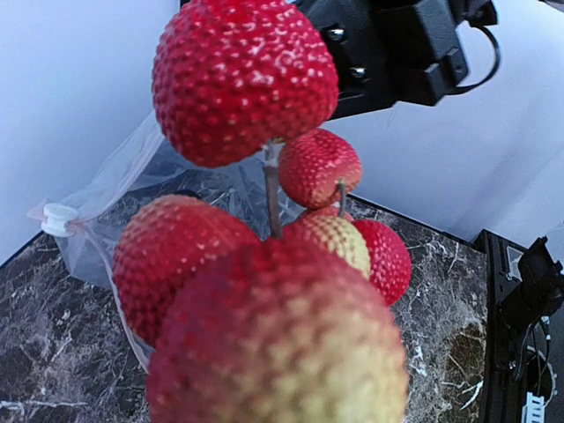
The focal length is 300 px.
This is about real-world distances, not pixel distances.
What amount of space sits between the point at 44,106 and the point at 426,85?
51.6 centimetres

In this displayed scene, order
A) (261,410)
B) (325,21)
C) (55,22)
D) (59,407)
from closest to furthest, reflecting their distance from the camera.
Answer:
(261,410) → (325,21) → (59,407) → (55,22)

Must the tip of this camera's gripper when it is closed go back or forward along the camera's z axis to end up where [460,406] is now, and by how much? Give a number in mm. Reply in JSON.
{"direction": "back", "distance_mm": 33}

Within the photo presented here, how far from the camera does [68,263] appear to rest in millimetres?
369

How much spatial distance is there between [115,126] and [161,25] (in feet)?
0.76

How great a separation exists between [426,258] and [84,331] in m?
0.52

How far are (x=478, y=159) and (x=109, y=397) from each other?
0.60 metres

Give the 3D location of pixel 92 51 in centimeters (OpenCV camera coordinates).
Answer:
(-31.4, -27.8, 40.4)

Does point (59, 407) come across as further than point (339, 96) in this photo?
Yes

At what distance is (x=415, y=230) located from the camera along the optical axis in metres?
0.51

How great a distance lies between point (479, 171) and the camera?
1.553 feet

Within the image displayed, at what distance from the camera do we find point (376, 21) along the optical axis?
11.2 centimetres

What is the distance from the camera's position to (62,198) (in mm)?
460

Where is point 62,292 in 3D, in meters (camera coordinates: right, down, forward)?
(-0.297, 0.111, 0.342)

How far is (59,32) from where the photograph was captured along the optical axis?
0.33 m

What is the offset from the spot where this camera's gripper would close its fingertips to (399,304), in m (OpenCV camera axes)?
(0.174, 0.075, 0.295)

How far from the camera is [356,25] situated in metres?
0.11

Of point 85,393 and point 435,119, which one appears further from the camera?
point 435,119

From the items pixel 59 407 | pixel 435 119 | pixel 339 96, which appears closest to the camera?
pixel 339 96

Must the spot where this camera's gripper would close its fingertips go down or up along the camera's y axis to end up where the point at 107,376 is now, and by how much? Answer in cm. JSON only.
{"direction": "down", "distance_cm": 13.2}

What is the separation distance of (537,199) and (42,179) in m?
0.91

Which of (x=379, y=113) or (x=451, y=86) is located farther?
(x=379, y=113)

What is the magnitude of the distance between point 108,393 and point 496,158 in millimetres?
606

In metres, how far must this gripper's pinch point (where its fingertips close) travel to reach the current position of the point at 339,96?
0.12

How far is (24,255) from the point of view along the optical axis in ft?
1.22

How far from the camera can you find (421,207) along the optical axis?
57.7 cm

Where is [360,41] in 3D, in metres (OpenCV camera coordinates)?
(0.039, -0.077, 0.118)
